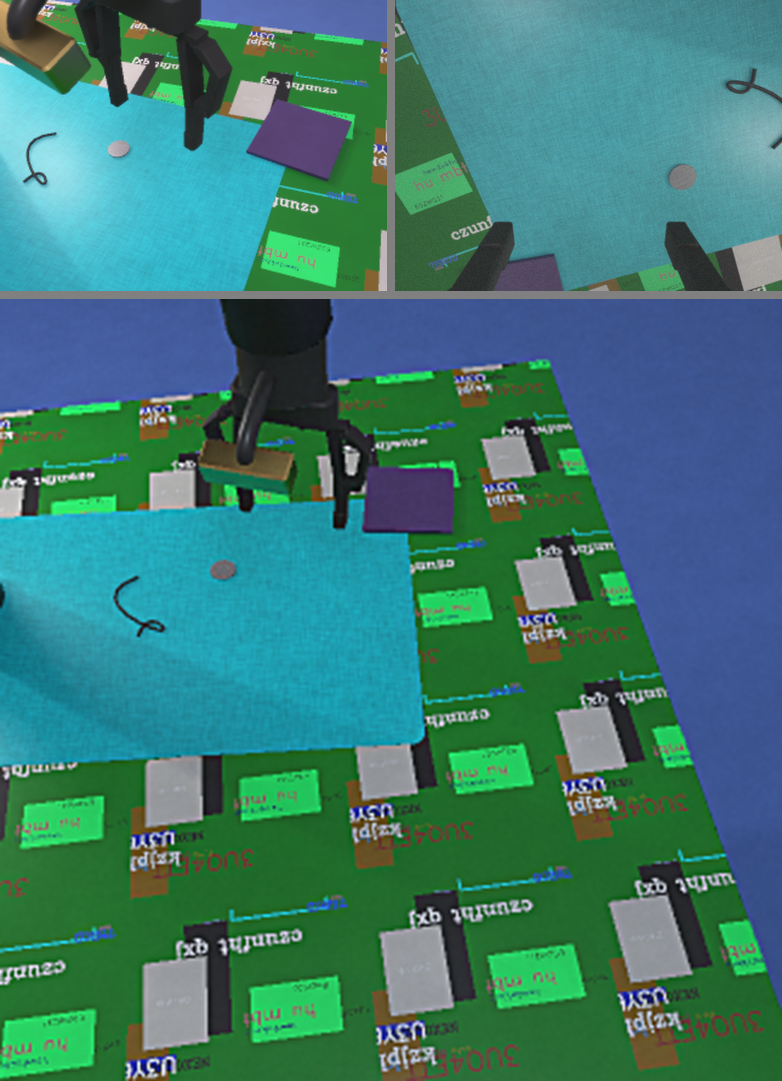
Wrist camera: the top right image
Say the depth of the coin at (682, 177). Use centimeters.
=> 24.2 cm.
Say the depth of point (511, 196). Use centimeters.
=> 24.6 cm.
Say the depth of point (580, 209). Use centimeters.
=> 25.1 cm.
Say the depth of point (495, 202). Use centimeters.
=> 24.8 cm.
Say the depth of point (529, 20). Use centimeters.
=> 20.7 cm.
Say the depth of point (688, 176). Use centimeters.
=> 24.2 cm.
